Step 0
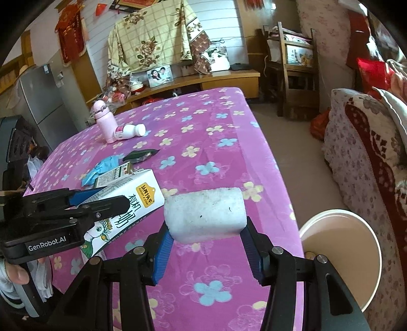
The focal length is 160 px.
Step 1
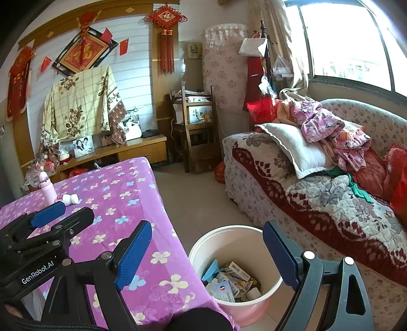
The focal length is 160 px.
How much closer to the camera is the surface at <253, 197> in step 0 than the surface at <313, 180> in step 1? 35.5 centimeters
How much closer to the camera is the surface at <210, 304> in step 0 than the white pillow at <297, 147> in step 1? 48.0 centimeters
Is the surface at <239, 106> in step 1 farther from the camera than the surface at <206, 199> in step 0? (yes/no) Yes
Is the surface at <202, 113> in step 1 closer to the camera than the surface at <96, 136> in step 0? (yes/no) No
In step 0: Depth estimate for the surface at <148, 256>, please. 7.3 centimeters
